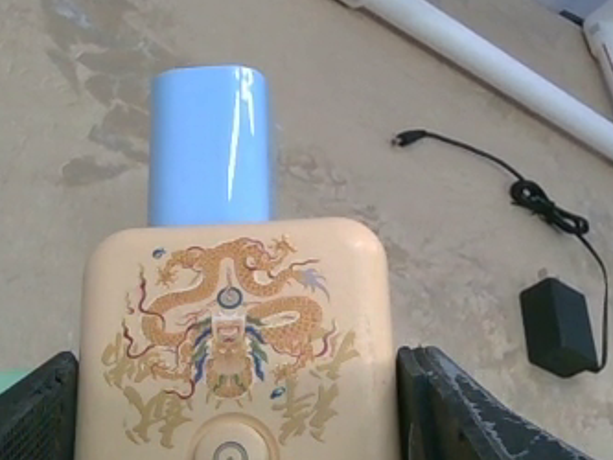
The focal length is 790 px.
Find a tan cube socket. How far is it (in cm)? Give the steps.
Position in the image: (236, 379)
Endpoints: (79, 389), (394, 378)
Span in the image = sqrt((394 - 79)**2 + (389 - 378)**2) = 315 px
Actual span ~ 5.4 cm
Depth = focal length * actual span / span in the image = 790 * 5.4 / 315 = 13.5 cm
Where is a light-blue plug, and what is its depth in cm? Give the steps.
Position in the image: (212, 142)
Endpoints: (151, 145), (271, 145)
Span in the image = 271 - 151 = 120 px
Actual span ~ 2.5 cm
Depth = focal length * actual span / span in the image = 790 * 2.5 / 120 = 16.5 cm
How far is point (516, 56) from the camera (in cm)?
67.4
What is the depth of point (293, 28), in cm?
48.2
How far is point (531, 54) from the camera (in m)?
0.70
